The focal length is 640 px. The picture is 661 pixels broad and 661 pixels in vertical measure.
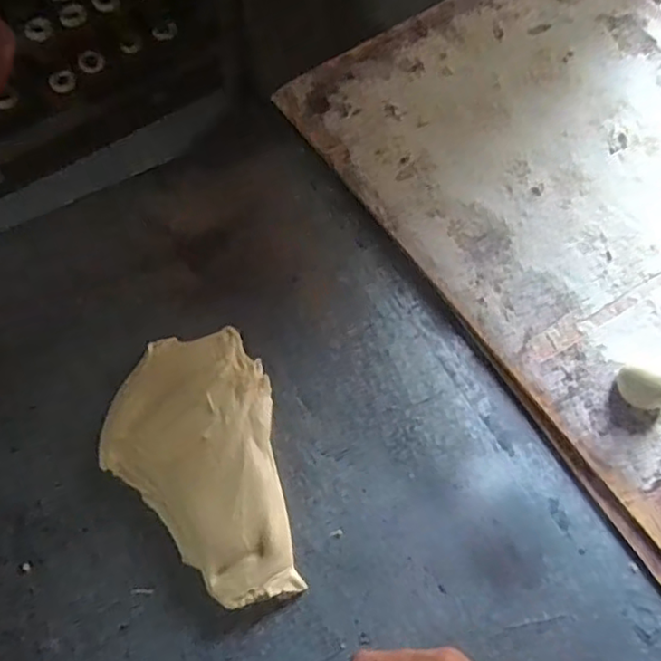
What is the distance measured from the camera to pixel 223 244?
2.023 feet

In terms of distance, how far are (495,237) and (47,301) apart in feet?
1.357

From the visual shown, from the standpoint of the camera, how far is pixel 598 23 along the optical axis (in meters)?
0.747

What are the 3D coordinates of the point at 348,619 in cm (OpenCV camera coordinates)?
(1.3, 21.8, 46.6)

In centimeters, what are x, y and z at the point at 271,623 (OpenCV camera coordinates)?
(-4.4, 21.9, 46.2)

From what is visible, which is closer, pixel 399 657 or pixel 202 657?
pixel 399 657

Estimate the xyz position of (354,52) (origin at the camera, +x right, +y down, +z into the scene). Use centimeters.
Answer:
(2.6, -30.7, 72.6)

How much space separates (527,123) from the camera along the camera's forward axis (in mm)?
682

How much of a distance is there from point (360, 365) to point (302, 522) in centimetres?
14.4

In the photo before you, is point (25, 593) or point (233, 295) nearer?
point (25, 593)

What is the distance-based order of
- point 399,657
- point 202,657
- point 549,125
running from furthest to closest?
1. point 549,125
2. point 202,657
3. point 399,657

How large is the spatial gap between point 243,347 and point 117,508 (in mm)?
172

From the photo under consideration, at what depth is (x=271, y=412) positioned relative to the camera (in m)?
0.536

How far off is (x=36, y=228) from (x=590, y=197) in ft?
1.716

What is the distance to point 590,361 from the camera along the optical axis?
0.551m

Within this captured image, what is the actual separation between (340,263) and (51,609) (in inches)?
14.85

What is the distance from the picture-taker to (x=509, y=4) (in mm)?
756

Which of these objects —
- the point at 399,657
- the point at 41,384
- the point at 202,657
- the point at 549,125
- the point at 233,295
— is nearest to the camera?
the point at 399,657

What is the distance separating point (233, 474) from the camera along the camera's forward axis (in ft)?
1.616

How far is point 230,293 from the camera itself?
1.957 feet

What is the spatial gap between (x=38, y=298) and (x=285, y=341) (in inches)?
8.72

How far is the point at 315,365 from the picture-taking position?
0.558 m
